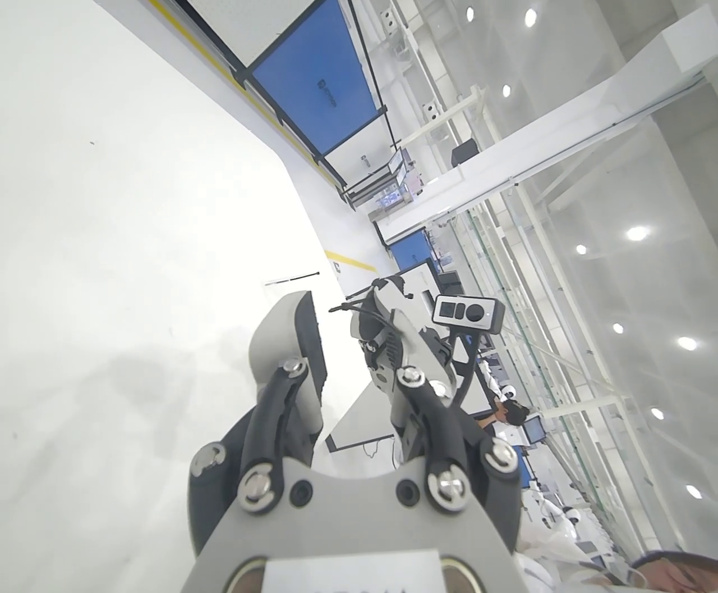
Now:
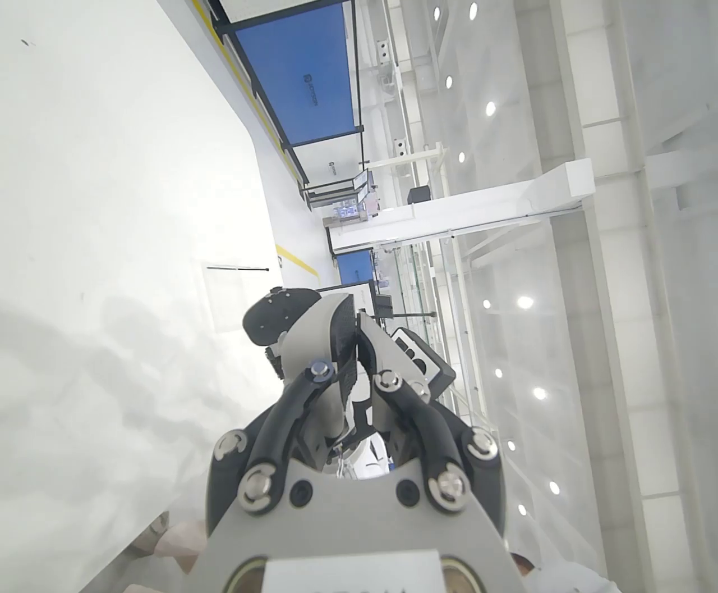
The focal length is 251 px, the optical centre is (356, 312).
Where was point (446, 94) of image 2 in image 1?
[470, 29]
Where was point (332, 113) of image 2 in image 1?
[352, 107]
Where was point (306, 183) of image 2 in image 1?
[344, 185]
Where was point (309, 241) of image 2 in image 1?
[360, 240]
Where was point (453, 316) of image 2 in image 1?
[538, 274]
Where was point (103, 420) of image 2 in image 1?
[206, 430]
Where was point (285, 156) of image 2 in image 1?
[320, 168]
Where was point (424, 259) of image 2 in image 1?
[487, 221]
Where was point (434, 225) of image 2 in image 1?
[490, 179]
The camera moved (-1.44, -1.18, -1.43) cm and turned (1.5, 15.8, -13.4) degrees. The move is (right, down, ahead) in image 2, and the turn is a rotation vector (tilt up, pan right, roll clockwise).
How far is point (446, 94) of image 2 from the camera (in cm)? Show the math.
In image 1: (470, 29)
Lens distortion: small
Corrected for the turn = (470, 29) rotated by (-1.5, -15.8, 13.4) degrees = (445, 94)
Disparity in x = 445 - 446 = -1 px, too small to triangulate
Estimated depth: about 451.2 cm
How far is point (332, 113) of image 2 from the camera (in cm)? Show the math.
In image 1: (352, 107)
Lens distortion: small
Corrected for the turn = (352, 107) rotated by (-1.5, -15.8, 13.4) degrees = (330, 111)
Disparity in x = 330 - 332 = -2 px, too small to triangulate
Estimated depth: about 240.6 cm
